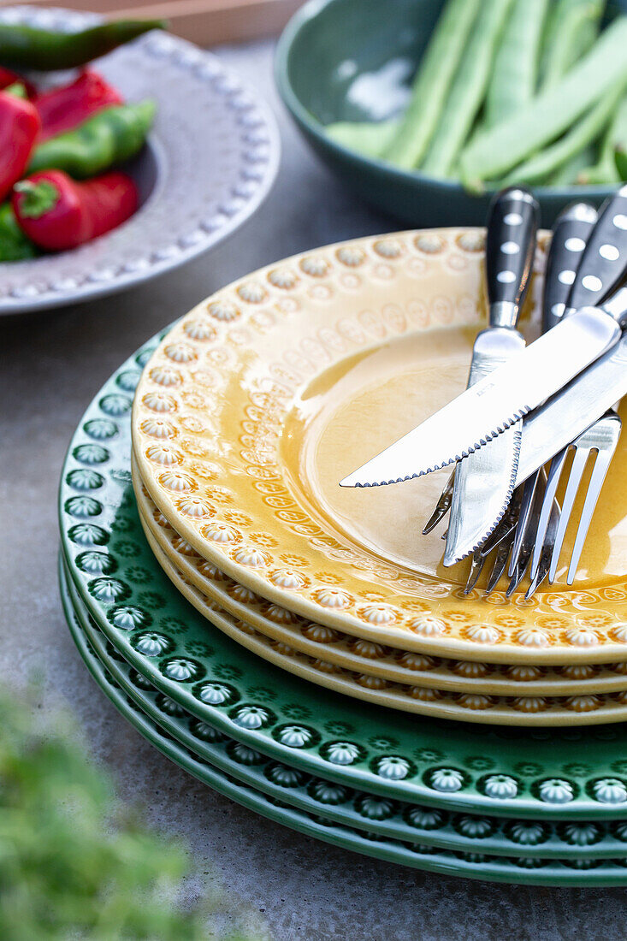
Query: Quick check: the red bell pepper at x=72, y=207 wider than 0.02 m? Answer yes or no.
Result: yes
Query: Tell me the width of the green chili pepper at x=97, y=141 in the real world. A rough figure will do.
Result: 0.03 m
Query: Depth-wise, the red bell pepper at x=72, y=207 or the serrated knife at x=488, y=354: which comes first?
Result: the serrated knife
Query: Find the distance between the red bell pepper at x=72, y=207 and the green chili pepper at x=97, y=141. A rough figure will do.
Result: 0.07 m
